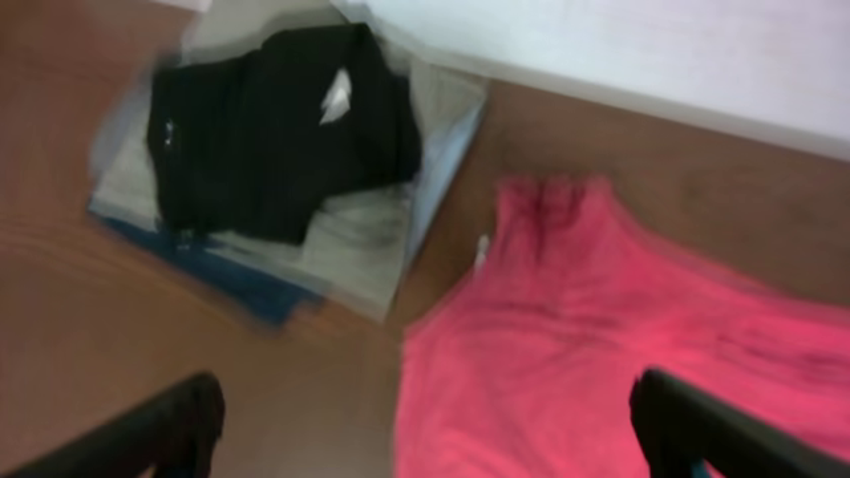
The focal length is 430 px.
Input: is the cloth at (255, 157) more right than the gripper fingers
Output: no
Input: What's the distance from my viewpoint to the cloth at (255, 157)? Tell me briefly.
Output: The cloth at (255, 157) sits 33.6 cm from the camera.
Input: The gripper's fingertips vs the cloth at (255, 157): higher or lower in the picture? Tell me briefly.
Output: In the picture, the gripper's fingertips appear lower than the cloth at (255, 157).
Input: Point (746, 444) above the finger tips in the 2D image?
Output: No.
